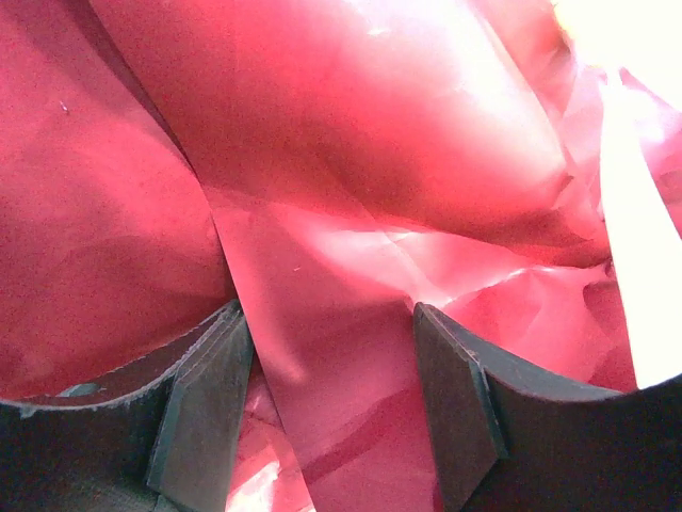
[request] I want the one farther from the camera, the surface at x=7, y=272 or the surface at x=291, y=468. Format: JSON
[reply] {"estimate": "surface at x=291, y=468"}
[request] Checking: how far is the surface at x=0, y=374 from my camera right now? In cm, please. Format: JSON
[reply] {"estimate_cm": 10.7}
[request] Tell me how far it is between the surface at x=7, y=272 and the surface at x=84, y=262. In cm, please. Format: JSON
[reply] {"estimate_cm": 1.7}
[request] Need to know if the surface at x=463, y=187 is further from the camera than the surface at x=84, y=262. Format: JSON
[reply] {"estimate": true}
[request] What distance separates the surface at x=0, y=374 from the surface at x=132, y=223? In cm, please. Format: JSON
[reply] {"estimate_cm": 5.2}
